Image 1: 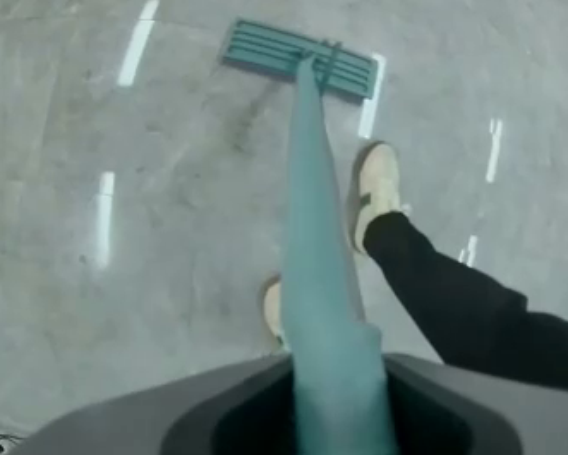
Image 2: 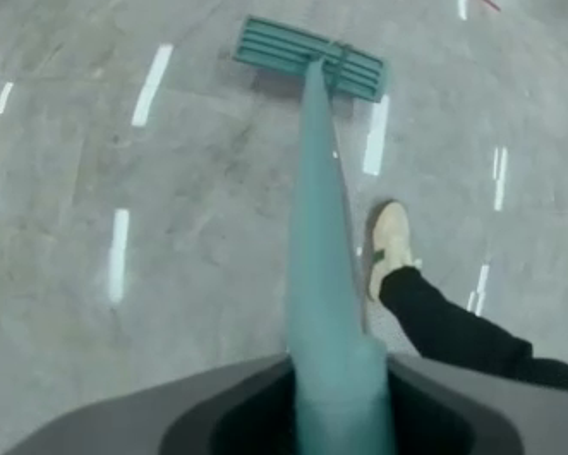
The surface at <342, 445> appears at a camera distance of 2.8 inches.
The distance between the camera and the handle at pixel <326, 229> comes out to 4.8 inches.
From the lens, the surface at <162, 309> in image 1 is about 22.1 inches away.
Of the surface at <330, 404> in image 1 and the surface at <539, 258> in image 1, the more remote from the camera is the surface at <539, 258> in image 1.
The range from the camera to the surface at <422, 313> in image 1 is 13.1 inches.
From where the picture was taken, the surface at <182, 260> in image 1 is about 21.7 inches away.
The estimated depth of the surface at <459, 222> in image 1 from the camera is 25.4 inches.
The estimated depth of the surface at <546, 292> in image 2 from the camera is 28.4 inches.
